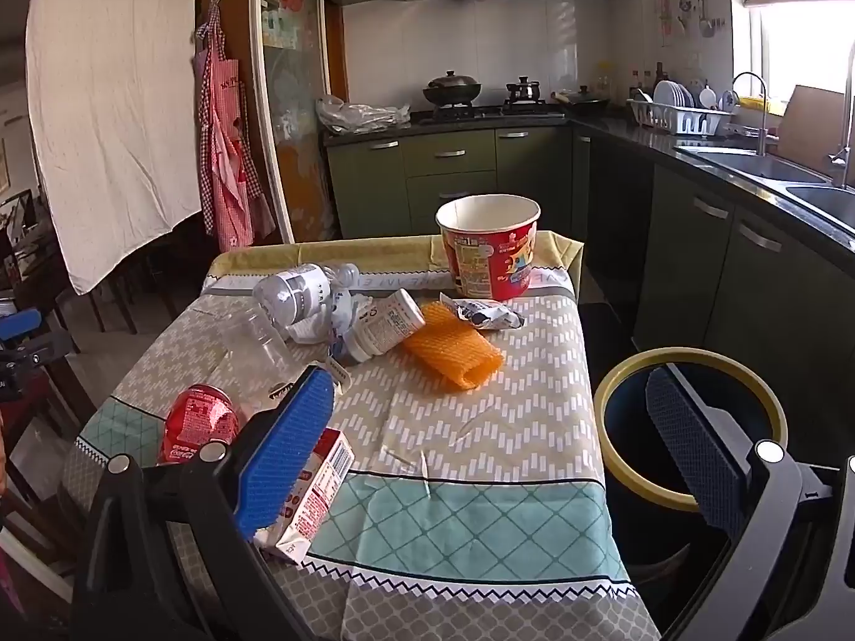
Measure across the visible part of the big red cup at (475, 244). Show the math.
True span ≈ 11.2 cm
Endpoints: (443, 241), (533, 251)
Span in the image = √((533 - 443)² + (251 - 241)²) = 91 px
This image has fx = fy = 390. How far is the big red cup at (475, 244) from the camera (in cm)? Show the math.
Depth = focal length · true span / span in the image = 390 · 11.2 / 91 = 48.0 cm
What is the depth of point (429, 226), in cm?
204.8
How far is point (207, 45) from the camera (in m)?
1.03
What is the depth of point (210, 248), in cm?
145.3
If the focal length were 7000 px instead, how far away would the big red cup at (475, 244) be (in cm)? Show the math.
Depth = focal length · true span / span in the image = 7000 · 11.2 / 91 = 861.5 cm
